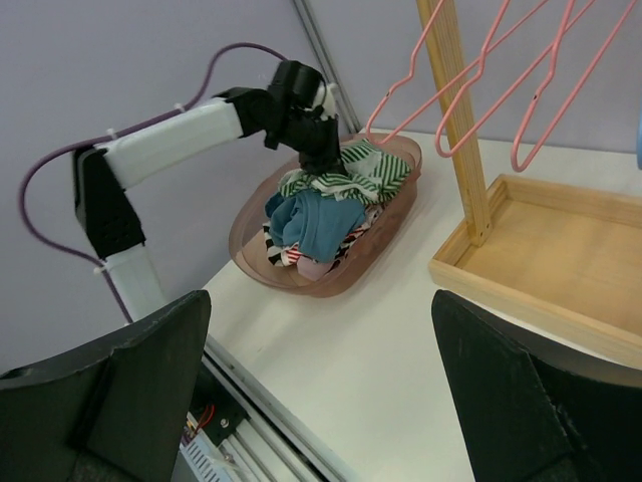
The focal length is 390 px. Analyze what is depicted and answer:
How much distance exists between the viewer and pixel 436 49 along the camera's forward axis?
1.508 ft

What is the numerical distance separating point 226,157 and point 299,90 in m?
0.399

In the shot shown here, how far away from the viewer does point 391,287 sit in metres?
0.710

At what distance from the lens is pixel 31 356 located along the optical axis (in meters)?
0.777

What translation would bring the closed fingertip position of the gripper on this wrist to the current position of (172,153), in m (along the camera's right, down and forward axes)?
(-0.193, -0.136, 0.348)

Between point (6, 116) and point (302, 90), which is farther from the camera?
point (6, 116)

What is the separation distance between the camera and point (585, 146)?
741 millimetres

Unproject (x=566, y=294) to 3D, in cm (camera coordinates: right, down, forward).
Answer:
(34.9, 7.1, 56.4)

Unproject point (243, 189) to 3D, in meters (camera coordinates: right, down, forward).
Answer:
(-0.207, -0.142, 0.995)

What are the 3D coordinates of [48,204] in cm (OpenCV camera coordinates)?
(-51.4, -7.6, 72.3)

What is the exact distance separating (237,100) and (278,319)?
1.367 feet

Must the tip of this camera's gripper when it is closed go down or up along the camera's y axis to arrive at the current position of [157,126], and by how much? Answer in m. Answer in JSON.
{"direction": "up", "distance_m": 0.166}

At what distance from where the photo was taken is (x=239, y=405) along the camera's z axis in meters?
0.663

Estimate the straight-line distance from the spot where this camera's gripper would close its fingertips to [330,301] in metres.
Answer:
0.603

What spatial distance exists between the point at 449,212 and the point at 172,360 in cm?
73.3

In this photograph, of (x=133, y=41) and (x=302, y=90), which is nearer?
(x=302, y=90)

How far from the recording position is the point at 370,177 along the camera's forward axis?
0.759 metres

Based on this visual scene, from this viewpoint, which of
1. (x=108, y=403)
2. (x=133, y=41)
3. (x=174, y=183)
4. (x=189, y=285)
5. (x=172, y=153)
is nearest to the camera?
(x=108, y=403)

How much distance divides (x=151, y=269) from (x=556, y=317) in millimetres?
542

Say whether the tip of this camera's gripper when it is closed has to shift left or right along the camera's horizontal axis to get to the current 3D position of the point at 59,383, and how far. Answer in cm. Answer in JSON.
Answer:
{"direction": "left", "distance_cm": 4.3}

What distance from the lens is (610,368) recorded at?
0.241 feet

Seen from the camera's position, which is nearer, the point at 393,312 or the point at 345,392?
the point at 345,392

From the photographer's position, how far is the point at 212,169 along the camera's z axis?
0.922 m

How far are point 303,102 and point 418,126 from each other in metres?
0.491

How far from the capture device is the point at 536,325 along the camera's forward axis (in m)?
0.552

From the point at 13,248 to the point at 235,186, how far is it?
0.463 metres

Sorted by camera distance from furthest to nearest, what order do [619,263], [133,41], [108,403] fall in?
1. [133,41]
2. [619,263]
3. [108,403]
